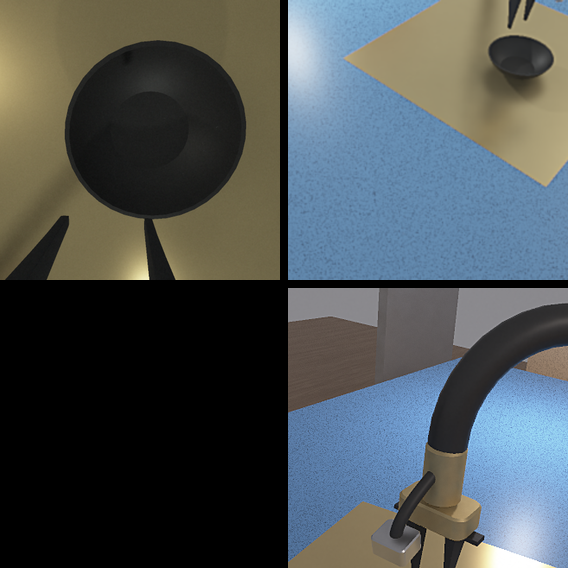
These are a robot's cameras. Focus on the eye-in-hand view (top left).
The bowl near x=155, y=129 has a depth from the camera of 150 mm.
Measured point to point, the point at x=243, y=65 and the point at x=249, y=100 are 27 mm apart.
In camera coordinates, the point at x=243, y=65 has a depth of 150 mm.
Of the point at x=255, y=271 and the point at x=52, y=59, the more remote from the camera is the point at x=255, y=271.
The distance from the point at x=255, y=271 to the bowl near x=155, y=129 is 171 mm.
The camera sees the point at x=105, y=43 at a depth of 138 mm.
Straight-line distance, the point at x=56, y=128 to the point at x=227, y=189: 155 mm.
